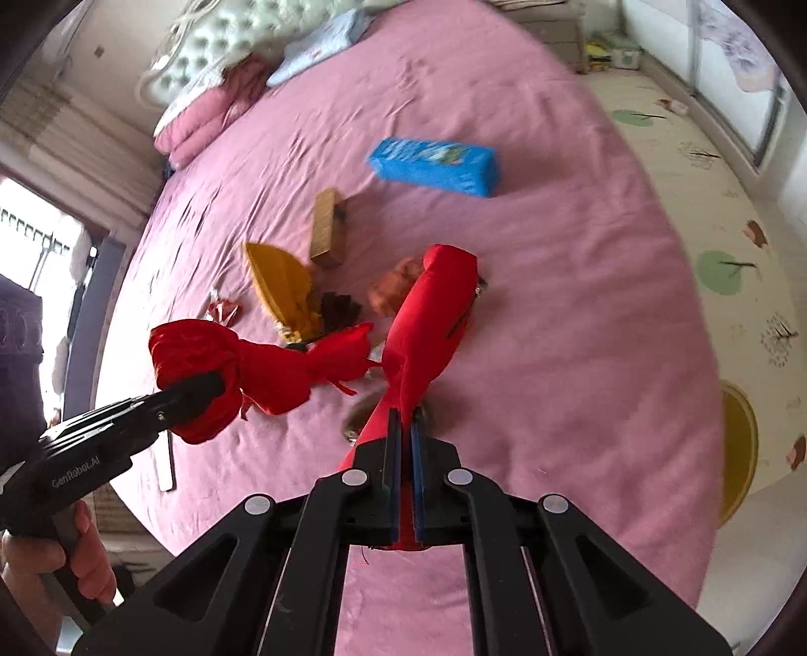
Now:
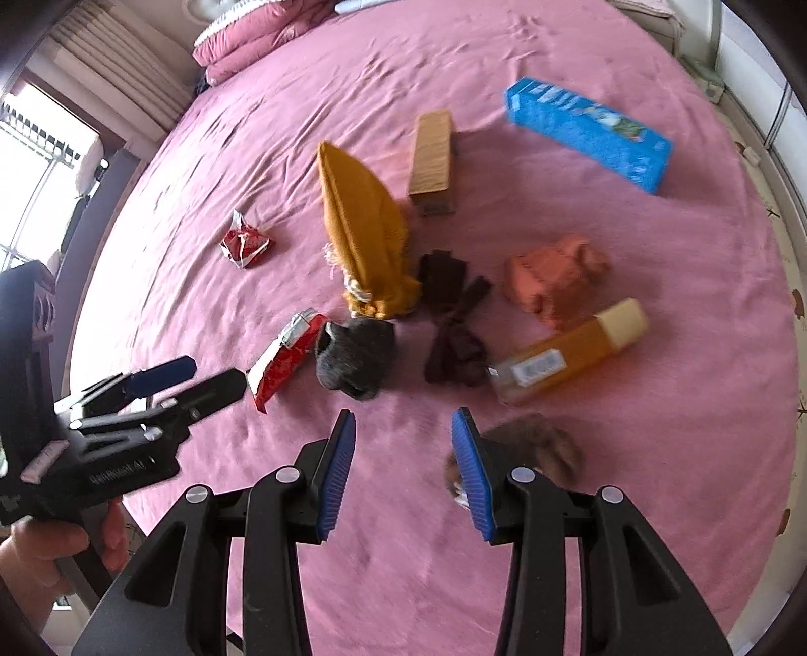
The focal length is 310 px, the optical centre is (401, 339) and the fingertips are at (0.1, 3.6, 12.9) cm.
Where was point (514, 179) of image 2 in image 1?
[380, 226]
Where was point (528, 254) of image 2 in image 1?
[380, 279]
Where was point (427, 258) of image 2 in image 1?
[322, 299]
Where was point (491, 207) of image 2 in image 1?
[365, 252]
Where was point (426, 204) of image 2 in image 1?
[322, 262]
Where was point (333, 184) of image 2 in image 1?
[256, 268]
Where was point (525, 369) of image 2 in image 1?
[376, 353]
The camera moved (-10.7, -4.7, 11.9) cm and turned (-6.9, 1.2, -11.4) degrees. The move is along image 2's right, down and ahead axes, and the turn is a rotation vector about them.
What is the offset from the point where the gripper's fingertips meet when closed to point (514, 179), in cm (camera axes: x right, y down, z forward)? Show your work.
Match in image 1: (380, 226)
Lens distortion: too large to triangulate
Depth by eye ≈ 25.0 cm
Right of the camera ≈ 10.7 cm
Down from the camera ≈ -15.0 cm
Offset = (right, down, depth) − fingertips = (10.7, -15.0, 25.0) − (0.1, 3.6, 12.9) = (10.6, -18.6, 12.1) cm
Between the fingers? no
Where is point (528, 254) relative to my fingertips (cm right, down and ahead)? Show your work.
Match in image 1: (380, 279)
Lens distortion: too large to triangulate
Depth by eye ≈ 20.6 cm
Right of the camera ≈ 9.3 cm
Down from the camera ≈ -6.2 cm
Offset = (right, down, depth) − fingertips = (9.3, -6.2, 20.6) − (0.1, 3.6, 12.9) = (9.2, -9.8, 7.7) cm
Between the fingers? no
